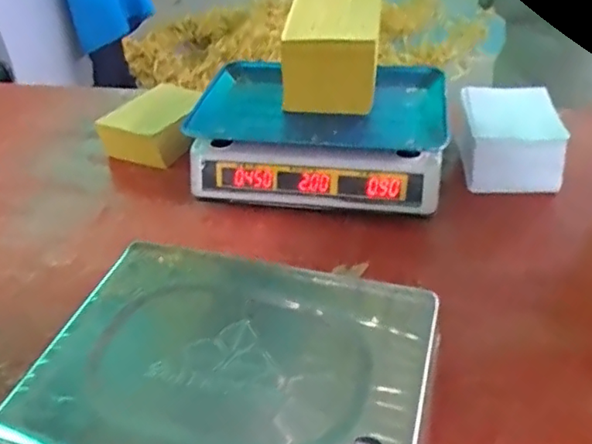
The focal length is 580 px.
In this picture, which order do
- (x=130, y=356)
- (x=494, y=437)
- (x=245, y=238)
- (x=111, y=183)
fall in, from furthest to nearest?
1. (x=111, y=183)
2. (x=245, y=238)
3. (x=494, y=437)
4. (x=130, y=356)

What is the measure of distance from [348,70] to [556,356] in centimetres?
40.6

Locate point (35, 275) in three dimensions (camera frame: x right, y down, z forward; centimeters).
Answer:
(-31.7, 6.6, 69.2)

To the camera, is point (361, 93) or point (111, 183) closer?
point (361, 93)

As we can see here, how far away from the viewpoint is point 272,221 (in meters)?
0.754

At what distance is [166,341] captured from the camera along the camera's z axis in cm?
45.9

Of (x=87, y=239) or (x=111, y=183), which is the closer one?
(x=87, y=239)

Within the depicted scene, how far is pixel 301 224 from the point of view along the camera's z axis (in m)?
0.749

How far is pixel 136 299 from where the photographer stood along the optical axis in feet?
1.670

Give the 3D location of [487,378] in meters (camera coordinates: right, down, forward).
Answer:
(0.175, 0.144, 0.546)

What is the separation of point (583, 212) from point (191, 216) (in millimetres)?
505

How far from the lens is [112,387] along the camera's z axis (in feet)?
1.413

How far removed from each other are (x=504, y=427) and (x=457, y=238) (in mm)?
260

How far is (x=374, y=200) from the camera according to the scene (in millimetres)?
734

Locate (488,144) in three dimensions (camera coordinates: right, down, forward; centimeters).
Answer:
(24.8, -10.0, 76.5)

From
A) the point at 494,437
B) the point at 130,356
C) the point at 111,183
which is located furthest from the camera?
the point at 111,183

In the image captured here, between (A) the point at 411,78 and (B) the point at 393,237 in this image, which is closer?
(B) the point at 393,237

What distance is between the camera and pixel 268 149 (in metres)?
0.740

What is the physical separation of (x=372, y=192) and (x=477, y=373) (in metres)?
0.263

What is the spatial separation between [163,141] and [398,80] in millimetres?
360

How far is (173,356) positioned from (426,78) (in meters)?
0.591

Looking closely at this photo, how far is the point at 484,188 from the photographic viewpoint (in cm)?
78.7

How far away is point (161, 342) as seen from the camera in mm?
458
